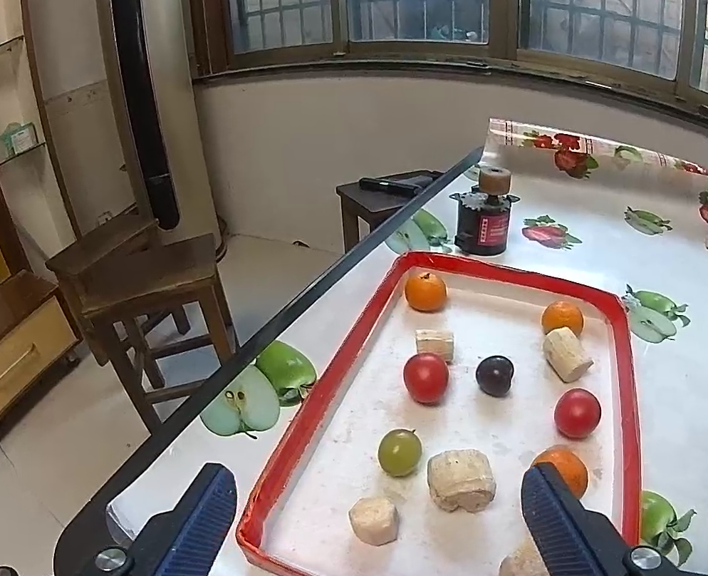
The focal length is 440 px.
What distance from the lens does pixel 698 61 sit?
0.967m

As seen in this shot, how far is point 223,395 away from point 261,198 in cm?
190.5

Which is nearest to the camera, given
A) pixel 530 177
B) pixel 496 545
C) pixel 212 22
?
pixel 496 545

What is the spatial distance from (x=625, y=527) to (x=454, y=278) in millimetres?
263

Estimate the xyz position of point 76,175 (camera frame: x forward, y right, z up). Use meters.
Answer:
(1.701, -1.278, 0.563)

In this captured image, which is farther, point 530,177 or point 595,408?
point 530,177

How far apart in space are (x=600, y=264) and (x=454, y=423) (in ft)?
0.961

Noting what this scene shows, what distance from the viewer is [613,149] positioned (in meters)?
0.555

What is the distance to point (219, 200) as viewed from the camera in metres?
2.216

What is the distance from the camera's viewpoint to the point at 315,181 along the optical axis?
1881 millimetres

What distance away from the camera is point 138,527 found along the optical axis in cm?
19.4

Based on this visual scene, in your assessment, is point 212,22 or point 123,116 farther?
point 212,22

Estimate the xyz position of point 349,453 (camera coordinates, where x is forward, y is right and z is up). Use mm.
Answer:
(259, -4, -102)

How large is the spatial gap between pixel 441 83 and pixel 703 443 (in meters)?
1.424

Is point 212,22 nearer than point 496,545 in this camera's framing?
No

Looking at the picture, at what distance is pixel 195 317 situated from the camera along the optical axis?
5.430 ft

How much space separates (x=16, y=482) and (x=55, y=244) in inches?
41.76

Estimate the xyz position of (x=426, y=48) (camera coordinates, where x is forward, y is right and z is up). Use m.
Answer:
(1.458, 0.252, 0.907)

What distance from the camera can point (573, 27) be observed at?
121.8 centimetres

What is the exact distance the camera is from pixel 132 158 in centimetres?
167.9

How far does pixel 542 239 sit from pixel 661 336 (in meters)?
0.195

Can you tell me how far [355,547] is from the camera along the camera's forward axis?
205 millimetres

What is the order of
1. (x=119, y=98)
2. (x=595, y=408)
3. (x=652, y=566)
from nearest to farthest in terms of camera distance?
(x=652, y=566)
(x=595, y=408)
(x=119, y=98)
